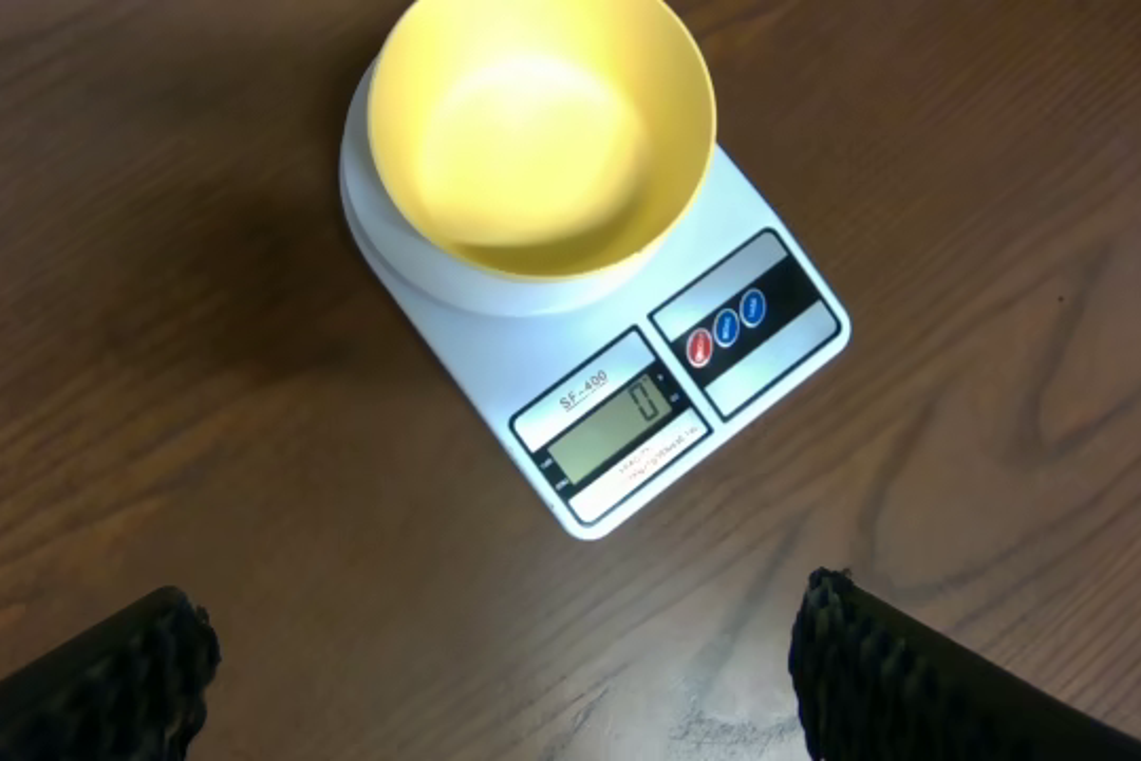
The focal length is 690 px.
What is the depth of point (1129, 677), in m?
0.288
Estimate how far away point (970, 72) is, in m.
0.329
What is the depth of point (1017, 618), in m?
0.291
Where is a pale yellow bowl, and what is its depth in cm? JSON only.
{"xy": [544, 98], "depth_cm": 28.0}
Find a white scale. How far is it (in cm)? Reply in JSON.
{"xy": [618, 381], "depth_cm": 28.3}
